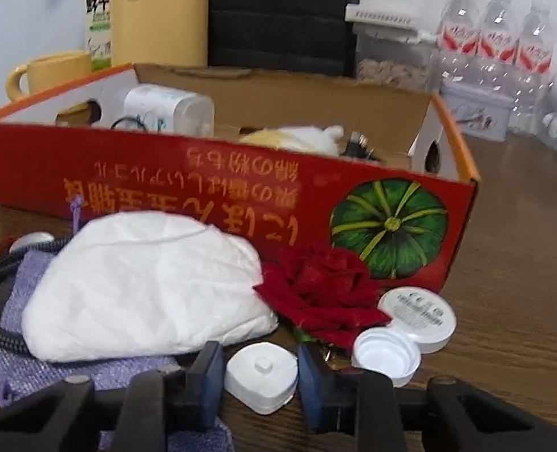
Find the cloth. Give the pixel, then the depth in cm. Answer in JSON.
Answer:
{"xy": [152, 291], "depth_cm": 16.7}

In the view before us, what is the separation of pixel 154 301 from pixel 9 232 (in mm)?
164

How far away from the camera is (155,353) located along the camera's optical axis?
0.153m

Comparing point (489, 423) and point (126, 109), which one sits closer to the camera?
point (489, 423)

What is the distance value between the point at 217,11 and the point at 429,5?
337mm

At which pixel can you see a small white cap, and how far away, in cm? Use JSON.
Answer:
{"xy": [261, 377], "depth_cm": 15.7}

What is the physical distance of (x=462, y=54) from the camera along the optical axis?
56.4cm

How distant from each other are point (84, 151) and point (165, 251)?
9.3 centimetres

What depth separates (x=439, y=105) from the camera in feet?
1.101

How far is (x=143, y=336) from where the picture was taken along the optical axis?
153 millimetres

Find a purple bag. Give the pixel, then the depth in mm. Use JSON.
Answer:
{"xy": [32, 368], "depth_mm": 141}

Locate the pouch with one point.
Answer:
(65,374)

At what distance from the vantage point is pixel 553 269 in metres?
0.259

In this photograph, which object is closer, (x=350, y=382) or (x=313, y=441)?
(x=350, y=382)

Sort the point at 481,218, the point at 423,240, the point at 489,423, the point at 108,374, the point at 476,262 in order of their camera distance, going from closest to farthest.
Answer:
1. the point at 489,423
2. the point at 108,374
3. the point at 423,240
4. the point at 476,262
5. the point at 481,218

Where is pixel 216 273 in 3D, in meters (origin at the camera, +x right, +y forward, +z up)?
(-0.029, 0.192, -0.022)

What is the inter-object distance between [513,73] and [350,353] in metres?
0.577

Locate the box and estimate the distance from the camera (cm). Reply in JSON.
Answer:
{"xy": [203, 194], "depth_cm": 22.6}

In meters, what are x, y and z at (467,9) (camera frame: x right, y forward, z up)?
(0.295, 0.554, 0.340)

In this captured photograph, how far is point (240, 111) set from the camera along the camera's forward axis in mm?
434

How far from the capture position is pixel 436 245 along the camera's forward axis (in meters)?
0.204

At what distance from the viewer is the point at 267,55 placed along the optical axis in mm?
600
